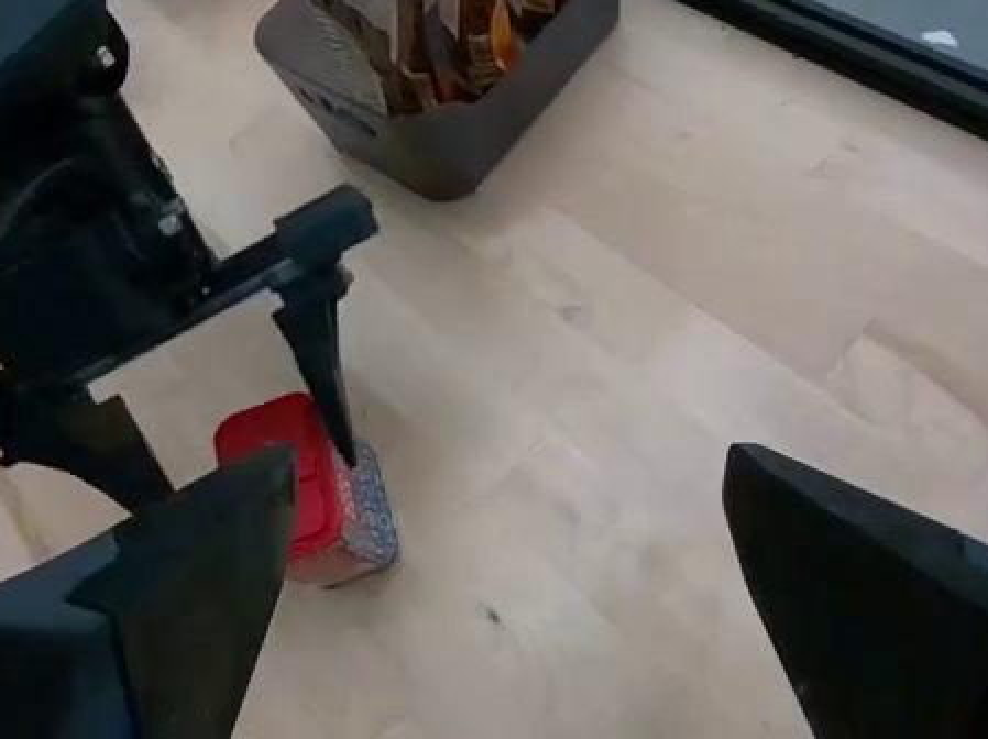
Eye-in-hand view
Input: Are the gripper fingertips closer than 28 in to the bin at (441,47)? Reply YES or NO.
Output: YES
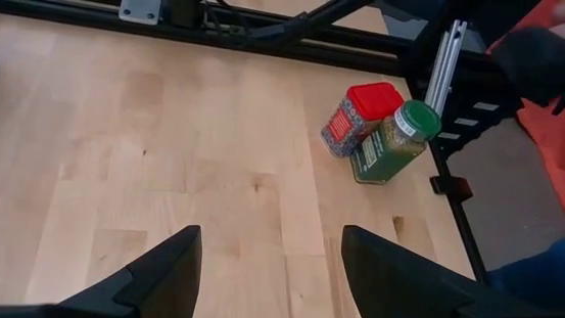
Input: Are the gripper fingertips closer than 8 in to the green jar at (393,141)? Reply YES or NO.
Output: NO
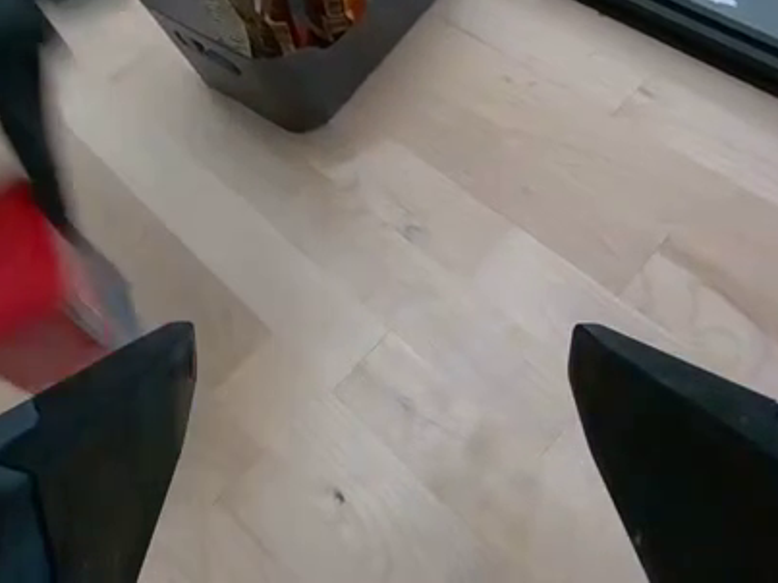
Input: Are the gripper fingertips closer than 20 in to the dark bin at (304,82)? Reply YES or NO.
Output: YES
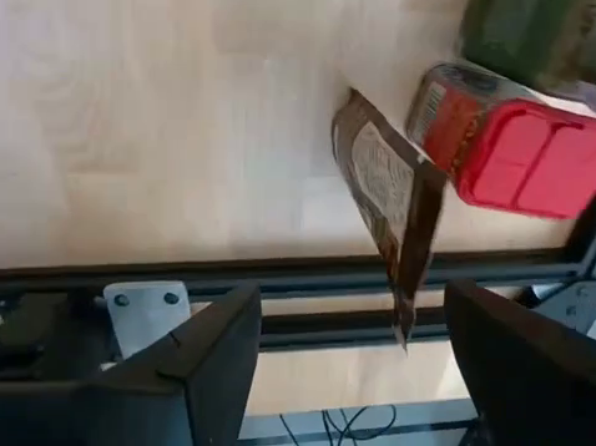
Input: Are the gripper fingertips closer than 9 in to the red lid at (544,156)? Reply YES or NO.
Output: YES
